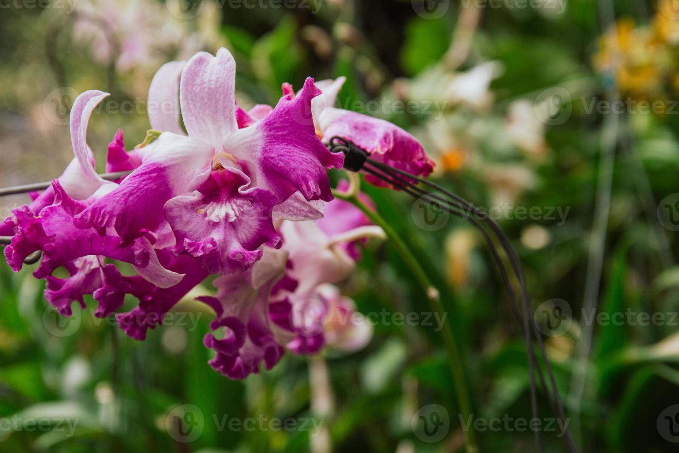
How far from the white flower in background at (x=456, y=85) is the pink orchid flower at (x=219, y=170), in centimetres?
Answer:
Approximately 48.6 cm.
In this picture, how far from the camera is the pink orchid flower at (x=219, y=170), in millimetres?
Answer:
It's roughly 366 mm from the lens.
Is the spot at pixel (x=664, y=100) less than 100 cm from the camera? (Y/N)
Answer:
Y
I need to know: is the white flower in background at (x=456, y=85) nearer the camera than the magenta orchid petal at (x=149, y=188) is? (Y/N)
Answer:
N
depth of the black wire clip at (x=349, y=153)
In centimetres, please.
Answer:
I'd estimate 38.4 cm.
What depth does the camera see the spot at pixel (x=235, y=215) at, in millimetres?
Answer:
About 354 mm.
